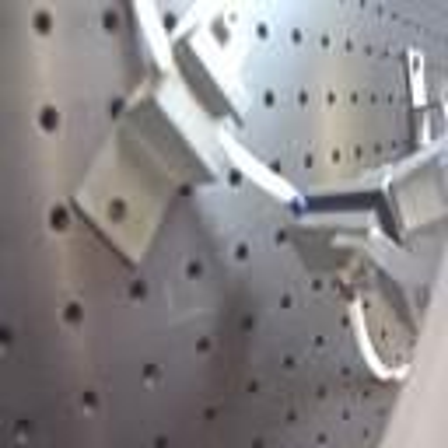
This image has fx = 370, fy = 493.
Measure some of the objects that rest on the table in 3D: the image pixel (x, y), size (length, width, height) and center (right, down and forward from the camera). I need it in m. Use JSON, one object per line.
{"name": "metal angle bracket", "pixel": [201, 57], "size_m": [0.035, 0.027, 0.030], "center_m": [-0.003, -0.042, 0.136]}
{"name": "metal angle bracket", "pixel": [166, 141], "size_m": [0.047, 0.031, 0.029], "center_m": [-0.023, -0.015, 0.122]}

